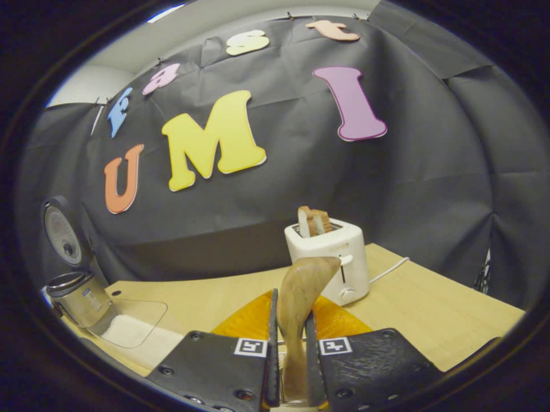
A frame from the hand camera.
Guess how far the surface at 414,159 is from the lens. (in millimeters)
434 mm
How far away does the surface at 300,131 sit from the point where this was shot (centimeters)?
47.7 cm
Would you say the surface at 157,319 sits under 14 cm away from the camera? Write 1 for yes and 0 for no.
0
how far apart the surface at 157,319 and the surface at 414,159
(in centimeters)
87.2 cm
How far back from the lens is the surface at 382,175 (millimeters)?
470 mm
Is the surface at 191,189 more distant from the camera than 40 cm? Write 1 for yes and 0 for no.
1
